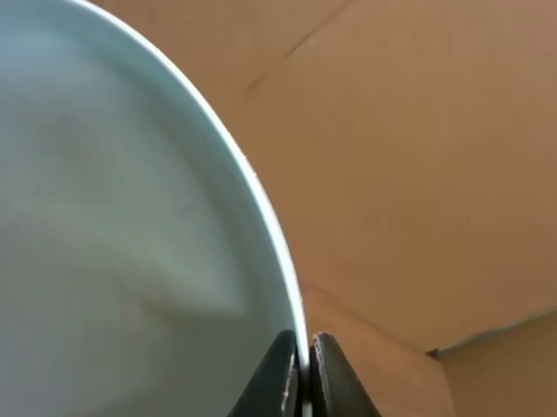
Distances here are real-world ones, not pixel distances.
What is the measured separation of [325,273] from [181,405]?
54.1 centimetres

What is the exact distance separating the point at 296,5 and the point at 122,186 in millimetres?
307

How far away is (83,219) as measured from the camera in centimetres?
13.3

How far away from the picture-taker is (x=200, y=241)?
0.12 metres

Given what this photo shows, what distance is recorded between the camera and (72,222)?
0.13 m

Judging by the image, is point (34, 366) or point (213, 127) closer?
point (213, 127)

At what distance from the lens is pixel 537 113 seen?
474mm

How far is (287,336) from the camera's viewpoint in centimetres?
8.8

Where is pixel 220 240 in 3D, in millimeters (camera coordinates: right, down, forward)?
(-16, 9, 118)

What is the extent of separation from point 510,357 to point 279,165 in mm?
691

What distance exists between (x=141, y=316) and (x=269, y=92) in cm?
33.9

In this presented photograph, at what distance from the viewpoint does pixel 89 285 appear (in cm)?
13.4

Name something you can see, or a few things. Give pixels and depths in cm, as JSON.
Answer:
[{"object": "pale mint plate", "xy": [71, 227], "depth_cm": 13.4}]

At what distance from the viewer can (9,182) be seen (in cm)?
14.0

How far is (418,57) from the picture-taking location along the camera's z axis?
0.41 metres

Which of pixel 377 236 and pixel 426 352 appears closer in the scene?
pixel 377 236

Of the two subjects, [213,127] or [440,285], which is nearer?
[213,127]

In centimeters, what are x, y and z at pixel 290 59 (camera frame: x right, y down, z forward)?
(1.3, -14.4, 40.7)
